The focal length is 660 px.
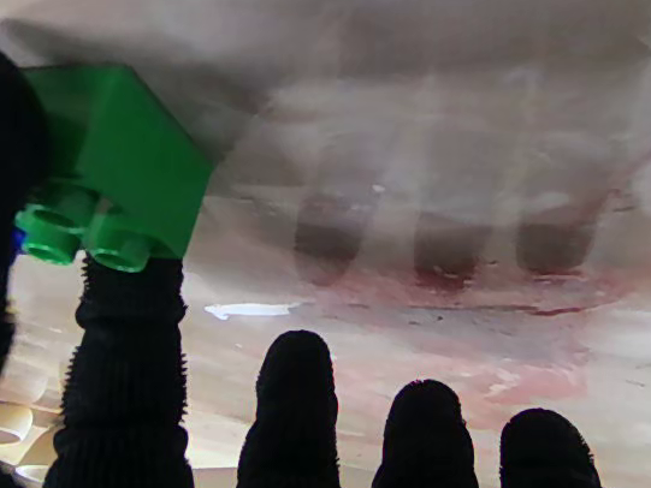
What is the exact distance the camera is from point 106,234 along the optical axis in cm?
10.3

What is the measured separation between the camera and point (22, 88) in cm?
8.0

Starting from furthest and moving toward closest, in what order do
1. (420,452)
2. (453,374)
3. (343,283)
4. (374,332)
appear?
(453,374)
(374,332)
(343,283)
(420,452)

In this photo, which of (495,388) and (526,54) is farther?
(495,388)

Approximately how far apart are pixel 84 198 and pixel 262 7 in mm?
39

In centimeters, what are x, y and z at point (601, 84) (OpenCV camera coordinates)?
(3.5, -2.0, 8.6)

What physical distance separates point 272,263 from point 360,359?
7.9cm

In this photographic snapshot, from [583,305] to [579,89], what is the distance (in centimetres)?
7.6

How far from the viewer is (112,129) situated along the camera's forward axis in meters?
0.096

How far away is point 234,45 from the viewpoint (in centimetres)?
9.0

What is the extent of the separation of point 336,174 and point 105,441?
0.064 m

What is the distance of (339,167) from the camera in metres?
0.116

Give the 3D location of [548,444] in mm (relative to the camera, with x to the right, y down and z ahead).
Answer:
(45, 40, 144)

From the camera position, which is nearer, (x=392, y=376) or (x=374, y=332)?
(x=374, y=332)

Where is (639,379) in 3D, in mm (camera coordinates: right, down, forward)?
(84, 36, 193)

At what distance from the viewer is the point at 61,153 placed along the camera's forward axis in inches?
3.57

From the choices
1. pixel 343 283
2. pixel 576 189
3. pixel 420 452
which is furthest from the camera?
pixel 343 283

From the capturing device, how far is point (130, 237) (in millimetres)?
107

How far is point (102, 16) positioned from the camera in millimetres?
88

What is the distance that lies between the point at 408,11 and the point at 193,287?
13.2 centimetres

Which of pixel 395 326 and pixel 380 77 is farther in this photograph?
pixel 395 326

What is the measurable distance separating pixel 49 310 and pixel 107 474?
0.168 metres

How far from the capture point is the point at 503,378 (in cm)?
21.7
